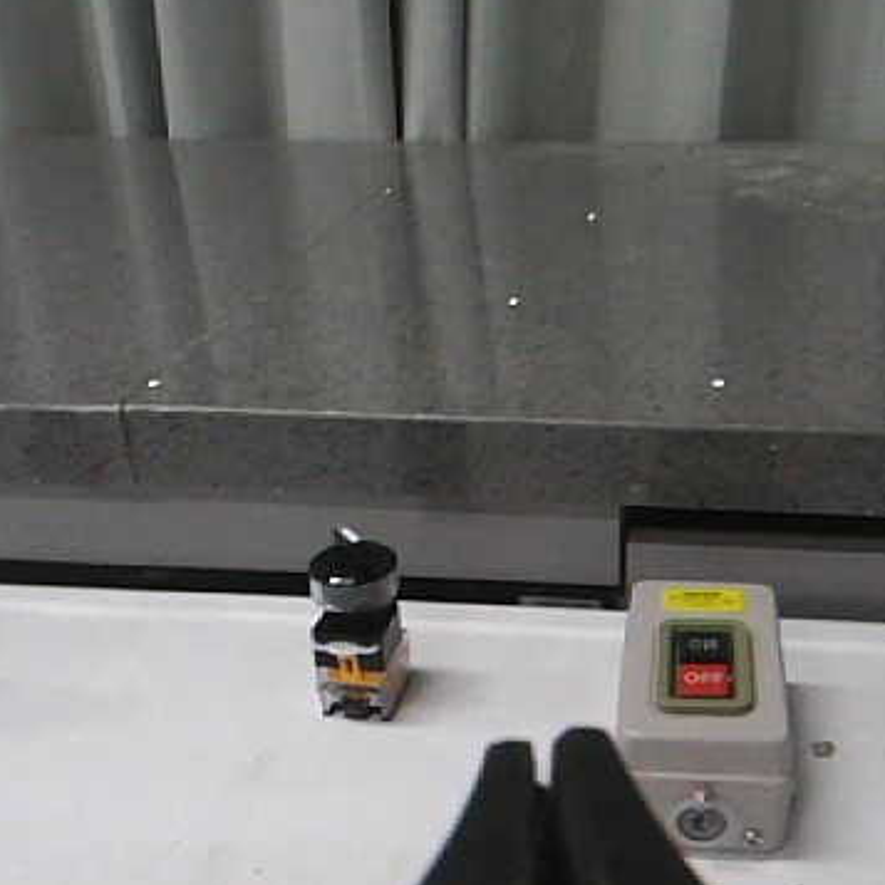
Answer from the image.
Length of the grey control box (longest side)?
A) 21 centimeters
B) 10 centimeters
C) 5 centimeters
B) 10 centimeters
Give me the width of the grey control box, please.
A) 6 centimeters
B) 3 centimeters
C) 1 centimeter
A) 6 centimeters
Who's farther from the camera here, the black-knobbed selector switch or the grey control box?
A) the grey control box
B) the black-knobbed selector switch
B) the black-knobbed selector switch
